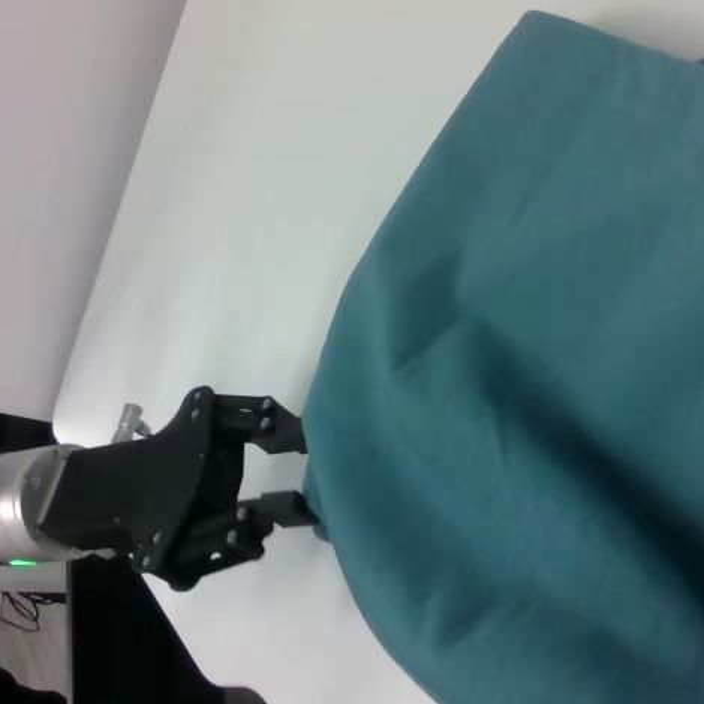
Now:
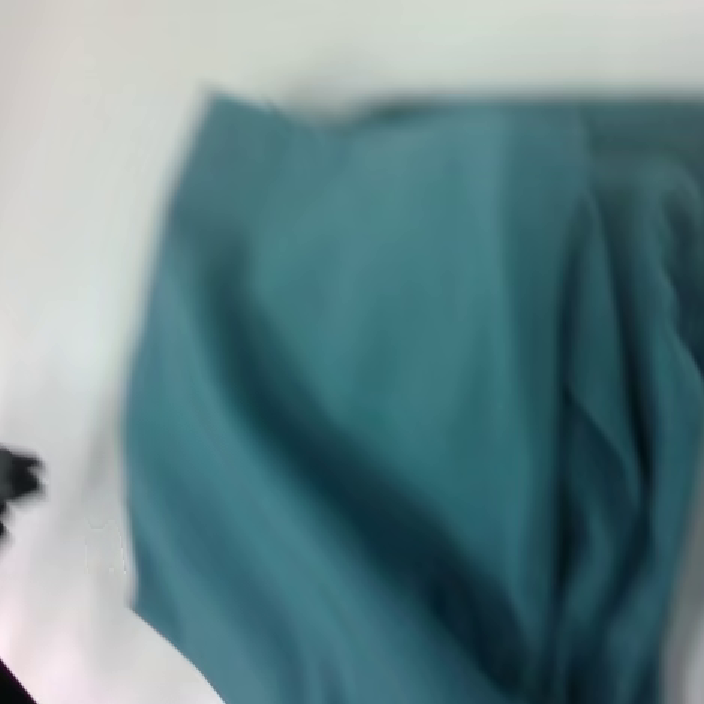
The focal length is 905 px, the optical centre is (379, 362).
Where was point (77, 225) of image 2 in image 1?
[281, 154]
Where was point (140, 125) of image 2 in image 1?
[364, 47]
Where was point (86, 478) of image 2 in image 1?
hidden
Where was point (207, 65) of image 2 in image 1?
out of view
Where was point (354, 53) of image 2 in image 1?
out of view
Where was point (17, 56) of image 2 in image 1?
out of view
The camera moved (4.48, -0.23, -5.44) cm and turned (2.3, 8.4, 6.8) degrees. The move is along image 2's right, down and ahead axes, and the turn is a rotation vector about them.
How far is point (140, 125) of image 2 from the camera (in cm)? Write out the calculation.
Match in image 1: (364, 47)
Lens distortion: small
Without the rotation = (364, 47) rotated by (-2.3, -8.4, -6.8) degrees = (196, 94)
Disparity in x = 196 - 140 = 56 px
Pixels from centre = 196 - 379 = -183 px
Depth = (focal length * move right - pixels from centre * move ahead) / disparity = (905 * 4.48 - (-183) * (-5.44)) / 56 = (4054.4 - 995.52) / 56 = 3058.88 / 56 = 54.6 cm
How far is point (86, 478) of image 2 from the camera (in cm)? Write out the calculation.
Match in image 1: hidden, so can't triangulate
Estimated depth: about 54.1 cm
